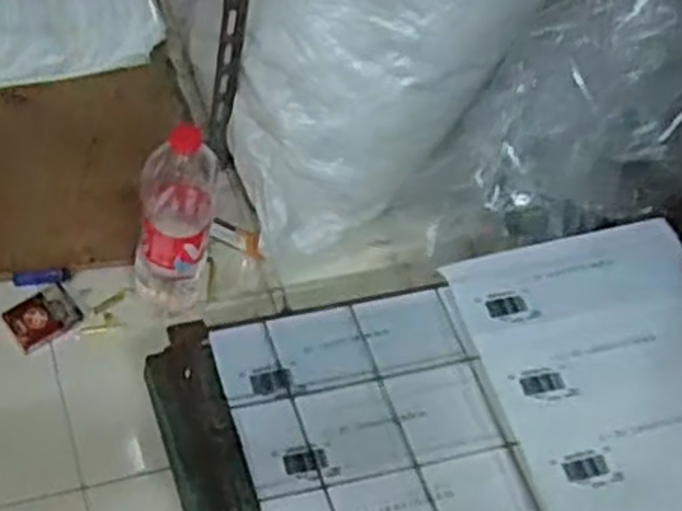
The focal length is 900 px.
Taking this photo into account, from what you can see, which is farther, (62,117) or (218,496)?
(62,117)

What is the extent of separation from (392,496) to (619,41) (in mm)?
661

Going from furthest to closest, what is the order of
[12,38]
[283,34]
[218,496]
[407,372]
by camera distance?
1. [12,38]
2. [283,34]
3. [407,372]
4. [218,496]

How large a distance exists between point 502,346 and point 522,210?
283 millimetres

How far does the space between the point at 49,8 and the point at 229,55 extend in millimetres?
353

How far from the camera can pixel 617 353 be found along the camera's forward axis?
1.057 meters

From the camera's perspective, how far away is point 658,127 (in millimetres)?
1327

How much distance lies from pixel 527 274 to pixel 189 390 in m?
0.416

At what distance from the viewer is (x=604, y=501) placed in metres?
0.961

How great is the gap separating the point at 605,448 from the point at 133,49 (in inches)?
33.23

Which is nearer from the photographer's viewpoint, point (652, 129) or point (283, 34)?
point (283, 34)

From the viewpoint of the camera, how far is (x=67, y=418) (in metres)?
1.048

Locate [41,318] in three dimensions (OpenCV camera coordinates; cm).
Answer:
(-37.8, 7.8, 109.4)

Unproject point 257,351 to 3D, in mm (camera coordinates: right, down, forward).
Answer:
(-92, 105, 985)

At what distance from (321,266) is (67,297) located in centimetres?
34.3

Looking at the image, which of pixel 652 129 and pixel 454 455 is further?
pixel 652 129

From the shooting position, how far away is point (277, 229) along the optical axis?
46.95 inches

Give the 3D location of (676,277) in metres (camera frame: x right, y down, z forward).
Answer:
(0.377, 0.030, 1.150)

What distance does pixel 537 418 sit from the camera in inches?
39.34

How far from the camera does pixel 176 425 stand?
0.949 metres

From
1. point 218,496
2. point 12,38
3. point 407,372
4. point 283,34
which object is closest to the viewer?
point 218,496

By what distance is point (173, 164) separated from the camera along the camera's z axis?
36.76 inches

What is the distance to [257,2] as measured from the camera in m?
1.147
